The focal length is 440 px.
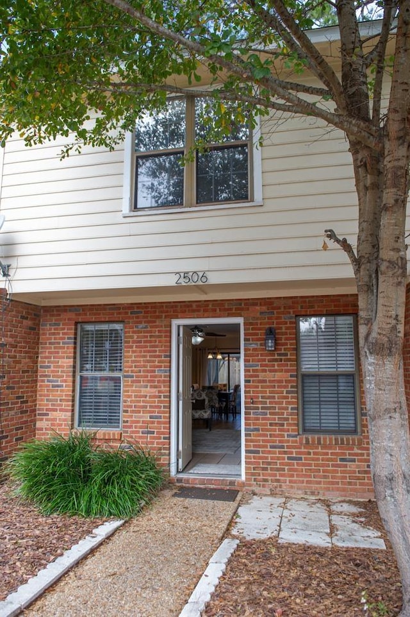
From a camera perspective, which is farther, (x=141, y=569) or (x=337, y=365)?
(x=337, y=365)

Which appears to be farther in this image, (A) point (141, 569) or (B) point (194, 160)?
(B) point (194, 160)

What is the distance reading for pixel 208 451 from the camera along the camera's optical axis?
7.78m

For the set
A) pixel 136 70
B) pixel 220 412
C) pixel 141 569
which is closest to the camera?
pixel 141 569

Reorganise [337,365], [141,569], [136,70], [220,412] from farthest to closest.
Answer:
[220,412] > [337,365] > [136,70] > [141,569]

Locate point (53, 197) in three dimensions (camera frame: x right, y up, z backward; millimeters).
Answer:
(-1998, 1465, -5828)

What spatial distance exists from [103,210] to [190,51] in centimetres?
264

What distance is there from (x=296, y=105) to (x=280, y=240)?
2020 millimetres

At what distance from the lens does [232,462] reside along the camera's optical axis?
6.89 metres

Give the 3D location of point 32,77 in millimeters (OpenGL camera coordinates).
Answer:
(-1426, 1902, -3650)

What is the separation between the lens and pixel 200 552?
13.0 ft

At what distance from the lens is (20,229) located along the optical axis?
19.1 feet

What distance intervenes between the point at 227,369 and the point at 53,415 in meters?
11.4

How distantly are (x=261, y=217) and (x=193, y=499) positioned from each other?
11.5ft

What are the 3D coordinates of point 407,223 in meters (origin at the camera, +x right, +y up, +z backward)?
(2.19, 0.92, -4.78)

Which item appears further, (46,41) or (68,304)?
(68,304)

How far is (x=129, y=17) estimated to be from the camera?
13.1 ft

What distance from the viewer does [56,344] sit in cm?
658

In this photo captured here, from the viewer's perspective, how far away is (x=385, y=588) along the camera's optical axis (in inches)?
121

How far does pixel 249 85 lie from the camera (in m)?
3.85

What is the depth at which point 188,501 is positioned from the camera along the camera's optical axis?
536 centimetres

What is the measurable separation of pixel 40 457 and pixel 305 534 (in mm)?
3183

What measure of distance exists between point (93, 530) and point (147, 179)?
162 inches
